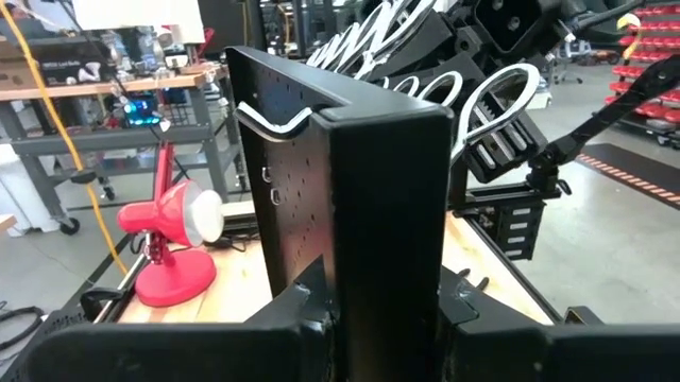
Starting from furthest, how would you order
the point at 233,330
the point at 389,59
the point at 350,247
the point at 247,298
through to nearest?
1. the point at 247,298
2. the point at 389,59
3. the point at 350,247
4. the point at 233,330

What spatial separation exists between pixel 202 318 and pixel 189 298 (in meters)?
0.056

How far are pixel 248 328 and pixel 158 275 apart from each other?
63.7 cm

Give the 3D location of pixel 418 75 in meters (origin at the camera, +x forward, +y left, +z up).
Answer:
(0.233, -0.051, 0.080)

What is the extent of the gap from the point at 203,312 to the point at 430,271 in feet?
1.824

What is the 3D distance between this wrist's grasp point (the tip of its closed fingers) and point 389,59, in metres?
0.160

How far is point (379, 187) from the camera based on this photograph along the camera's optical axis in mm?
55

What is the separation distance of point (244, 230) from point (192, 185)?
0.204 meters

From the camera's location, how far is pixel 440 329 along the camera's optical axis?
0.214 feet

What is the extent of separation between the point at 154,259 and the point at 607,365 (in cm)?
65.5

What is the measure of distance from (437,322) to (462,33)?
20.8 cm

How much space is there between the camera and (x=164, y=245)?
0.573 metres

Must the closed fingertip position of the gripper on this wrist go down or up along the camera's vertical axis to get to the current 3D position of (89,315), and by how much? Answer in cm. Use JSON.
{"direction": "down", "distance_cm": 18.4}

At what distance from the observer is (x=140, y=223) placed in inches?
20.65

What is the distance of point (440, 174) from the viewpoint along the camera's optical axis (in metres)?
0.056

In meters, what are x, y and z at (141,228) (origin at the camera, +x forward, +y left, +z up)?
(0.530, 0.312, -0.055)

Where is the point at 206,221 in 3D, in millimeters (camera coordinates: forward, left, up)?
(542, 216, -45)

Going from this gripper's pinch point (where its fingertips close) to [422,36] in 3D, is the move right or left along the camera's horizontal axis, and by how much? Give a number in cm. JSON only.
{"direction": "right", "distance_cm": 4.1}

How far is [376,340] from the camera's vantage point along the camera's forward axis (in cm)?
6.6

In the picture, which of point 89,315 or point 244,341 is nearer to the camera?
point 244,341

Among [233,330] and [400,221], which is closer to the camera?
[233,330]

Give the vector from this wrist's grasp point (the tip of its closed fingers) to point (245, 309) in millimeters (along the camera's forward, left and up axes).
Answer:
(424, 162, -162)

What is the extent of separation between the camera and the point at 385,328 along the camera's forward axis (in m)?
0.065

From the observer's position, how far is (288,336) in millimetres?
34

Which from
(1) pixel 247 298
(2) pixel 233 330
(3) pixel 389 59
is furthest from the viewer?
(1) pixel 247 298

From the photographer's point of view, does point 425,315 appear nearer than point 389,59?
Yes

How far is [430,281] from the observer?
0.063 metres
